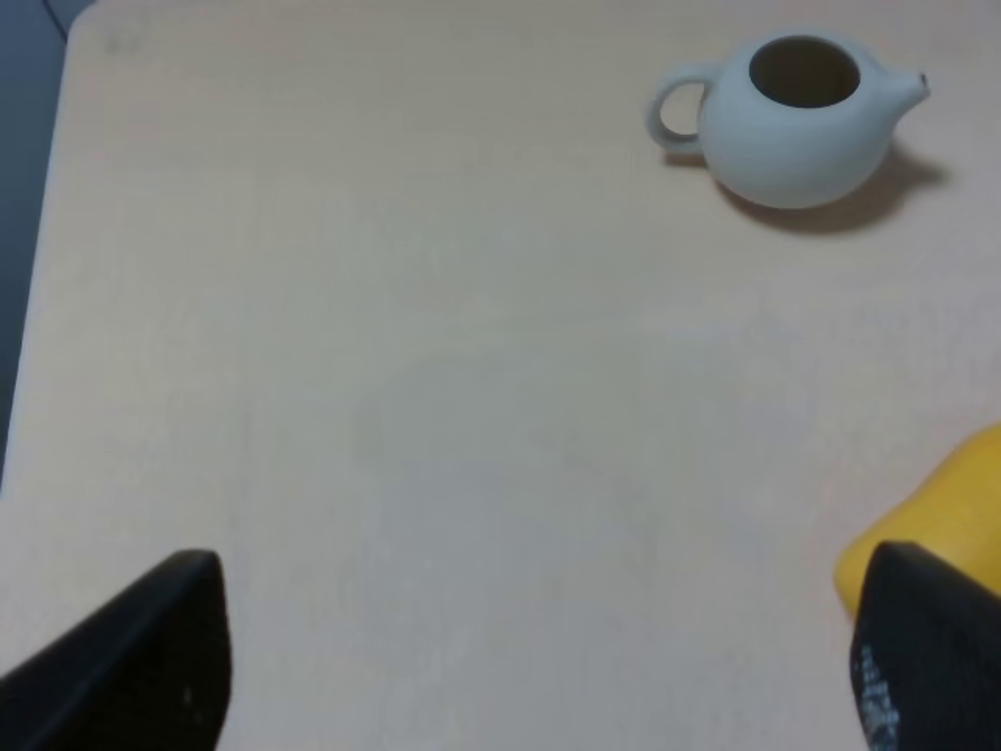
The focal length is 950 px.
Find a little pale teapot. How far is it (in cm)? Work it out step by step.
Position in the image: (801, 110)
Endpoints: (694, 66), (881, 160)
Size in pixels = sqrt((881 - 694)^2 + (160 - 66)^2) = 209 px
True size ≈ 9.4 cm
Depth = focal length * true size / size in pixels = 950 * 9.4 / 209 = 42.7 cm
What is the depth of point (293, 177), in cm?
49.6
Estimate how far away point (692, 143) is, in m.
0.472
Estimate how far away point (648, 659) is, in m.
0.353
